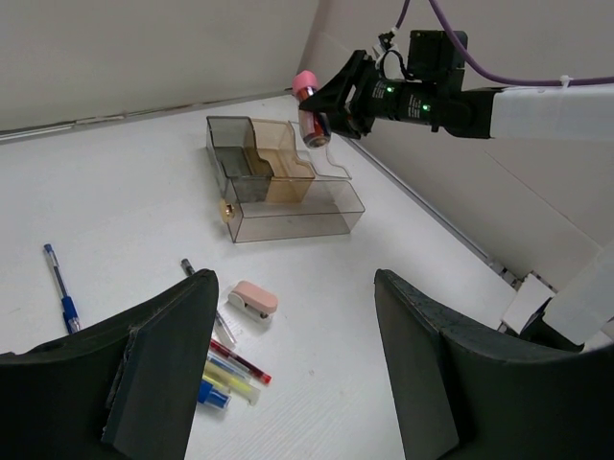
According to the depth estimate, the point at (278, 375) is 461 mm from the camera.
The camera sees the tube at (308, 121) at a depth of 586 mm.
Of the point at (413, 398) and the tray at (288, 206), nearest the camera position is the point at (413, 398).
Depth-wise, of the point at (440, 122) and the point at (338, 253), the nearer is the point at (440, 122).
